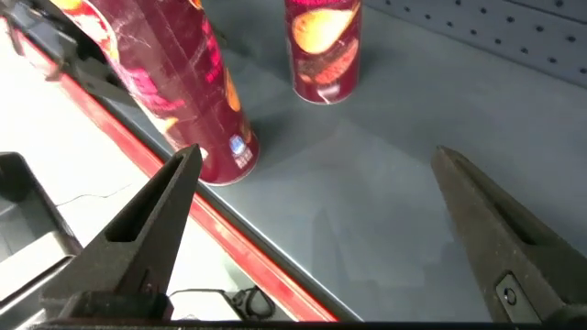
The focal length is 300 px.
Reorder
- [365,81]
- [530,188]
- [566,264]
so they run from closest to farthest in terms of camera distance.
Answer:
1. [566,264]
2. [530,188]
3. [365,81]

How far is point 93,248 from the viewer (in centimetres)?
7.2

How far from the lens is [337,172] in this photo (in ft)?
0.839

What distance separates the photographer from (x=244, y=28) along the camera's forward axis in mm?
368

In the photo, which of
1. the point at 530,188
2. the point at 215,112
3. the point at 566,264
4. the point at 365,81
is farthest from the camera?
the point at 365,81

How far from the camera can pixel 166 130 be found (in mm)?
187

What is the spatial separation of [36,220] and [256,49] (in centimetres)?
41.4

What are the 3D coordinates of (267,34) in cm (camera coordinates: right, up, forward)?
(-2.9, 15.6, 35.8)

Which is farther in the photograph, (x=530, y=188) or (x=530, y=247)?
(x=530, y=188)

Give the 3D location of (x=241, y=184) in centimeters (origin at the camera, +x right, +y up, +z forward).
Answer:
(-4.3, -1.7, 25.9)

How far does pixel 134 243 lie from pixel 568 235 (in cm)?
27.5

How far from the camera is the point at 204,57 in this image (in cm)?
15.6

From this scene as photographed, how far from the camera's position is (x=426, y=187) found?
0.241 meters

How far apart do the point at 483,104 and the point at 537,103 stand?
46 mm

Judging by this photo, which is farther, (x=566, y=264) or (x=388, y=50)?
(x=388, y=50)

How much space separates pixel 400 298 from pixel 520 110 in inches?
8.02

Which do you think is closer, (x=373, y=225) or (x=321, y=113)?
(x=373, y=225)

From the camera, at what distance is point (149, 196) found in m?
0.090

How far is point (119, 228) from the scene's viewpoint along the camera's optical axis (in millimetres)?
79

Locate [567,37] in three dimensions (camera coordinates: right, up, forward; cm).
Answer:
(23.8, 11.1, 26.0)

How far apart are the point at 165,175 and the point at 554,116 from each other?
0.321m

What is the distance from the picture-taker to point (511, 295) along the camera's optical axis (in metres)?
0.076

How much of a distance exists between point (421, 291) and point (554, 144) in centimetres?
17.3
